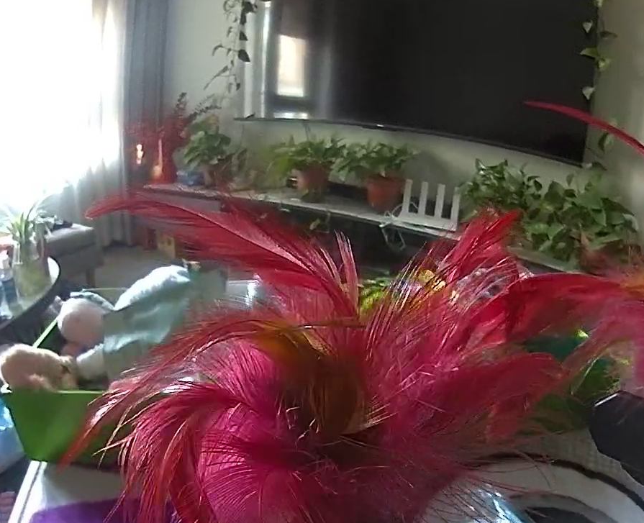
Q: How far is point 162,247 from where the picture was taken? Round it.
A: Point 162,247 has a depth from the camera of 252 centimetres.
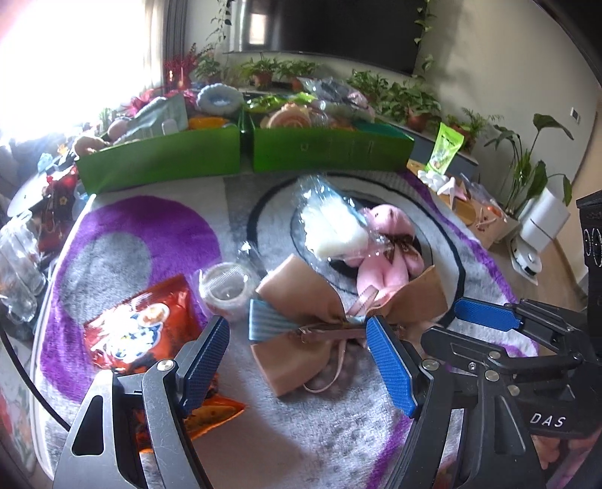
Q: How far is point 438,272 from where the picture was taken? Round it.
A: Point 438,272 has a depth from the camera of 22 centimetres.
